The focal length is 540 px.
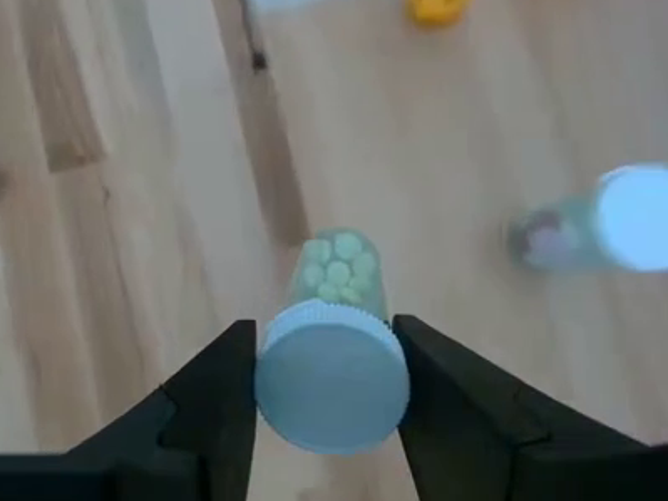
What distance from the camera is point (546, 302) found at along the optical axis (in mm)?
198

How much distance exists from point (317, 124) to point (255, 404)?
127 millimetres

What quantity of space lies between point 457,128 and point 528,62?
0.04m

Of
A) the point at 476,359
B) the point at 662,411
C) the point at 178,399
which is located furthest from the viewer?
the point at 662,411

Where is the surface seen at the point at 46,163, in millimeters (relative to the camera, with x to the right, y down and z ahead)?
(-191, -58, 337)

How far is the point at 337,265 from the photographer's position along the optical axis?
106 millimetres

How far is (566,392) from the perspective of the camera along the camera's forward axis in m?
0.20

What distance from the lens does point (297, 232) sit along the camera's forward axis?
0.34 m

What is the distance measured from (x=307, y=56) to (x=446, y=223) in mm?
79

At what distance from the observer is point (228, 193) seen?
34.3 cm

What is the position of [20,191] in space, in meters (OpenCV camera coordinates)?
(-0.207, -0.039, 0.335)

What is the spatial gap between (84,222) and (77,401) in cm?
11.5

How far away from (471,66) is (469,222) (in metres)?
0.06

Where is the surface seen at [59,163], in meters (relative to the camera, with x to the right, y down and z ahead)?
(-0.182, -0.058, 0.338)

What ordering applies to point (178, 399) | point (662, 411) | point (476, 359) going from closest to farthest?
point (178, 399), point (476, 359), point (662, 411)

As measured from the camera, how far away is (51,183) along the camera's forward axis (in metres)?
0.34

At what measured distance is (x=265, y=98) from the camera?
1.144ft

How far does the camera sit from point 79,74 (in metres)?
0.34

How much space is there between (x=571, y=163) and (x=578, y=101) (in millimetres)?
23

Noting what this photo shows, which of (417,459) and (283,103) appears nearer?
(417,459)

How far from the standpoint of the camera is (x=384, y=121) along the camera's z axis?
199mm

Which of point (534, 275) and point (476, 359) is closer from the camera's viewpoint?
point (476, 359)

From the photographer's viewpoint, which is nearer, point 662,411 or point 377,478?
point 662,411
